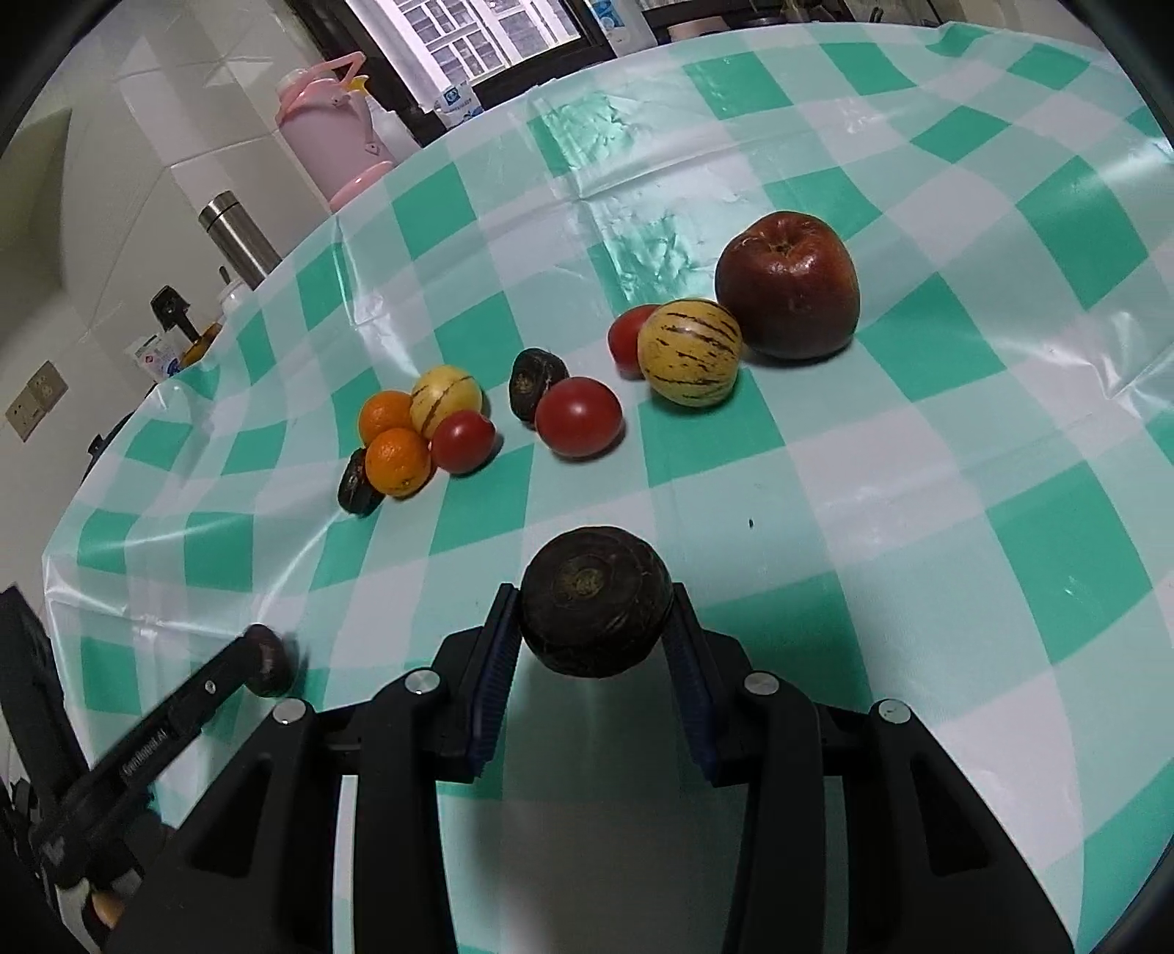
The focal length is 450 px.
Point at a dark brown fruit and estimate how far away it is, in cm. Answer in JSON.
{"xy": [596, 591], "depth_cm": 10.3}
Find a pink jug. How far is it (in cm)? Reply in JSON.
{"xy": [340, 144], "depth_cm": 45.1}
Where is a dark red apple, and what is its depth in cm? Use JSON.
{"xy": [784, 276], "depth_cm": 15.0}
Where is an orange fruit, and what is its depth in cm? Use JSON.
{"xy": [397, 459], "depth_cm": 23.3}
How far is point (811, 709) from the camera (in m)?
0.065
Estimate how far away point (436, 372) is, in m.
0.238
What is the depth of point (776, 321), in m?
0.162
